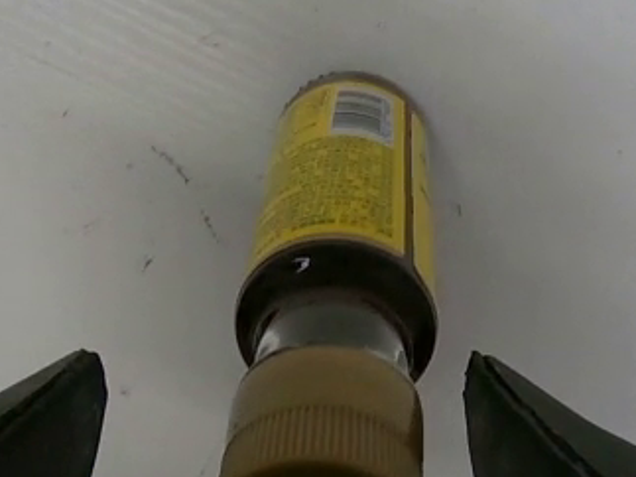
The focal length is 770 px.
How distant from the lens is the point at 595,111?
0.733 ft

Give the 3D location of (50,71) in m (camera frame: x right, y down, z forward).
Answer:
(-0.079, -0.049, 0.228)

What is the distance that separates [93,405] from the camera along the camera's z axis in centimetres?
14.3

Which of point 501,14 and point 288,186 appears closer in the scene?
point 288,186

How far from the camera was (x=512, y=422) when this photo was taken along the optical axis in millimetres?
115

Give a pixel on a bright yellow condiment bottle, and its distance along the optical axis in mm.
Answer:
[345, 194], 150 mm

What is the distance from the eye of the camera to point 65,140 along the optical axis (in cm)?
23.8

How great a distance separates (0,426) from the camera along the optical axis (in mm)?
102

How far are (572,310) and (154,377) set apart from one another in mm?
148

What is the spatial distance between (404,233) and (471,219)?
0.103m

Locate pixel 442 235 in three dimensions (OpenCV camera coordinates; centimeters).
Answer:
(3.9, -0.1, 24.4)

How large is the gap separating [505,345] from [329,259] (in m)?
0.147

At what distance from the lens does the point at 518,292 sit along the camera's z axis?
0.251m

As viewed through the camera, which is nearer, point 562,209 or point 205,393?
point 562,209

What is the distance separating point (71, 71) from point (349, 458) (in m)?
0.172

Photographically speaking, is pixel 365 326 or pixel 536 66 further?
pixel 536 66

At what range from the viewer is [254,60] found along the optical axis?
223 mm

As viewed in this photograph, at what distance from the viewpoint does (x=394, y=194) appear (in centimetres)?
15.6
